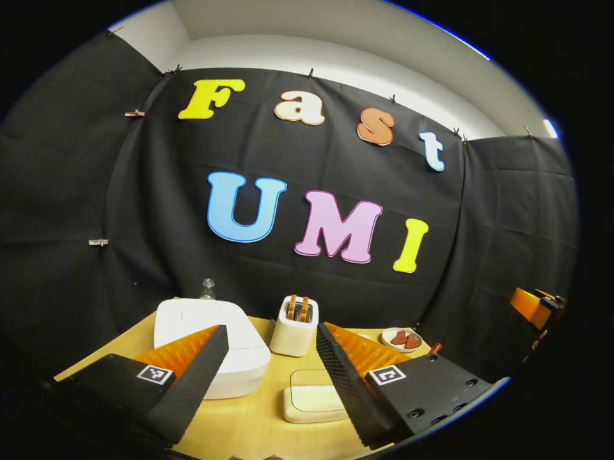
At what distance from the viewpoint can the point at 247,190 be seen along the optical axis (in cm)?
78.5

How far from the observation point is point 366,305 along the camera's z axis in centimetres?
87.2

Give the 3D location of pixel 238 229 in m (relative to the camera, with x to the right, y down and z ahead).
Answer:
(-0.270, -0.005, 0.782)

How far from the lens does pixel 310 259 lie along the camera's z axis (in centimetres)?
83.3

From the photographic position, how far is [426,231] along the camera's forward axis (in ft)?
3.002

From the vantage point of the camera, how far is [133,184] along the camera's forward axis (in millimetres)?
660

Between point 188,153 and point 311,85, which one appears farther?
point 311,85

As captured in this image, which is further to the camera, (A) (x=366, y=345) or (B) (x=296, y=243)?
(B) (x=296, y=243)

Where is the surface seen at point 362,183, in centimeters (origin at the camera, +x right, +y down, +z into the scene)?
(25.1, -23.0, 85.5)

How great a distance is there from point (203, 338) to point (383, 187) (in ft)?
3.027

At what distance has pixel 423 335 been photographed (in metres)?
0.815

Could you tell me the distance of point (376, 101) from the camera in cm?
85.8

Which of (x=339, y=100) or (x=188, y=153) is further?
(x=339, y=100)

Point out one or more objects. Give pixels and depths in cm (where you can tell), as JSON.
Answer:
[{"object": "cream two-slot toaster", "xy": [294, 329], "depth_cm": 52.3}, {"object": "light wooden table", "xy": [249, 431]}, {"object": "white closed rice cooker", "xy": [242, 361], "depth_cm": 28.3}, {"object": "shallow cream lidded box", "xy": [313, 399]}]

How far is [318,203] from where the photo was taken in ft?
2.734

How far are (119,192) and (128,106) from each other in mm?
520

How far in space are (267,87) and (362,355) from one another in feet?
3.725

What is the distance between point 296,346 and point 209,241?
56.4 cm
